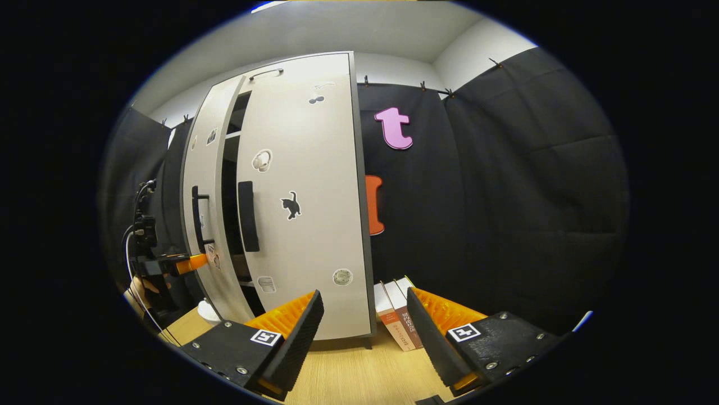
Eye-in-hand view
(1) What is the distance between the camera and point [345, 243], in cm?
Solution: 36.3 centimetres.
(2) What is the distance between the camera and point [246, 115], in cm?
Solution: 33.3 centimetres.
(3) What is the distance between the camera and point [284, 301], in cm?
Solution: 34.9 centimetres.
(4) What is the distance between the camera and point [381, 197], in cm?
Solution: 83.9 centimetres.
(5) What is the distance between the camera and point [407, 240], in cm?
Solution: 84.1 centimetres.
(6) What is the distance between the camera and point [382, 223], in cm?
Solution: 83.7 centimetres.
